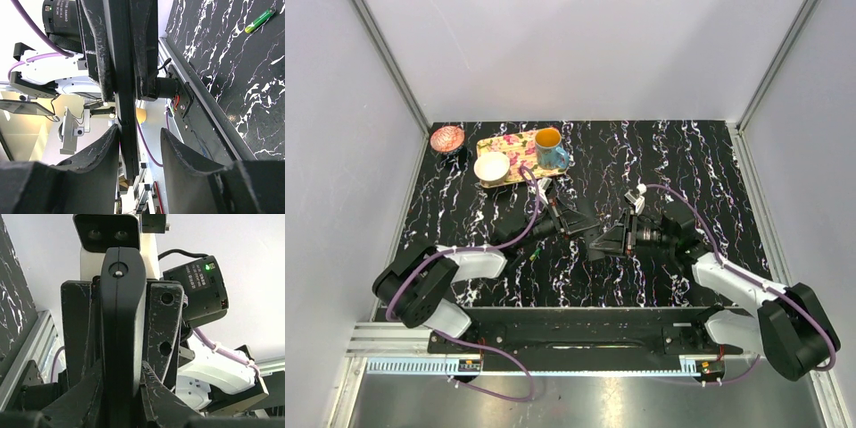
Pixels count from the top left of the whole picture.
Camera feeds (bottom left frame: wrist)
**Question:** I want to know how far the remote control at x=123, y=371 is from the camera.
A) 9.4cm
B) 5.4cm
C) 16.2cm
**Answer:** A

**Question:** Which of these two is further from the camera: the spot at pixel x=212, y=353, the spot at pixel x=204, y=245?
A) the spot at pixel x=212, y=353
B) the spot at pixel x=204, y=245
**Answer:** B

**Question:** Which has the larger distance to the camera, the spot at pixel x=265, y=273 or the spot at pixel x=123, y=426?
A) the spot at pixel x=123, y=426
B) the spot at pixel x=265, y=273
**Answer:** B

**Question:** Give me the range from the camera to the spot at pixel x=136, y=359.
A) 9.5cm
B) 19.3cm
**Answer:** A

**Question:** How far into the scene is the spot at pixel x=27, y=312, counting from the camera?
A) 114.8cm
B) 60.7cm
**Answer:** B

**Question:** At what distance from the camera does the spot at pixel x=272, y=253 appear?
A) 72.1cm
B) 49.7cm
**Answer:** A

